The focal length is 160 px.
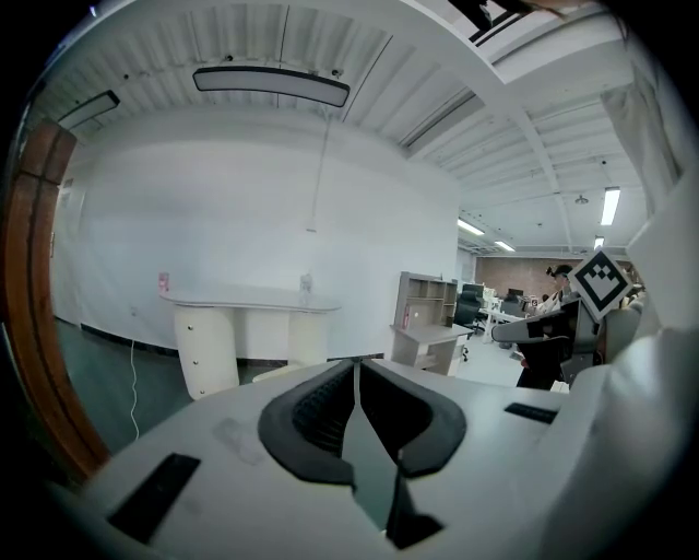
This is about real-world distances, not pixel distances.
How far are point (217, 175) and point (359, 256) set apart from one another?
1.445 m

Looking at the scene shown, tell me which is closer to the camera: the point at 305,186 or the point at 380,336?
the point at 305,186

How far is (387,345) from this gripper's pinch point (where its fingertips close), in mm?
1812

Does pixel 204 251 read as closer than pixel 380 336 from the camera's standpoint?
Yes

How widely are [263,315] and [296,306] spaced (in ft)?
2.017

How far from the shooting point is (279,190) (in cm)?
121.4

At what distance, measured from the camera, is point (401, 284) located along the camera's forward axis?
1697 millimetres

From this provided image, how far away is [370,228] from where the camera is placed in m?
1.541

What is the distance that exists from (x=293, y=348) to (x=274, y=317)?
46.1cm

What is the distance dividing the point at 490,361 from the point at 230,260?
146.16 inches

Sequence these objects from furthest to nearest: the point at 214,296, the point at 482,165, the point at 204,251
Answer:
the point at 482,165
the point at 204,251
the point at 214,296

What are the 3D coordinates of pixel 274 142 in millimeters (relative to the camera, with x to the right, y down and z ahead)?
(-689, -1219, 1136)

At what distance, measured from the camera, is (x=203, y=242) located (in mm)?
1034

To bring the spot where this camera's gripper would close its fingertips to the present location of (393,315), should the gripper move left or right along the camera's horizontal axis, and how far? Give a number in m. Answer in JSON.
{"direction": "right", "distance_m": 0.440}

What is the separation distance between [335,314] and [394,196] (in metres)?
1.348

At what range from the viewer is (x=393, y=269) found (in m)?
1.677

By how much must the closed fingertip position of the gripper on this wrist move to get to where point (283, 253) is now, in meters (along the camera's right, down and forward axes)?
(-0.572, -0.271, 1.174)

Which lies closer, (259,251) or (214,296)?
(214,296)

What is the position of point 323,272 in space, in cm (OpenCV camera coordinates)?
(-24.8, -6.0, 142.1)

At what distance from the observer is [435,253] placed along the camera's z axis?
73.78 inches

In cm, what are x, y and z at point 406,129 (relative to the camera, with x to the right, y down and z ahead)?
(57.3, -158.2, 133.3)

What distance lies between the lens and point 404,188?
1642mm

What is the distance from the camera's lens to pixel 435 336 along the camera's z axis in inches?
58.43

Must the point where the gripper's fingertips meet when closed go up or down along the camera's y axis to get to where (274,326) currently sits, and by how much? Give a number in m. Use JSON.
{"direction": "down", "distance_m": 0.352}

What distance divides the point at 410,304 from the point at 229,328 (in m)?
1.644

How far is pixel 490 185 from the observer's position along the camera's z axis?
1860mm

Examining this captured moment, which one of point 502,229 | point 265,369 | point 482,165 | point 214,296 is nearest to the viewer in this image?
point 214,296
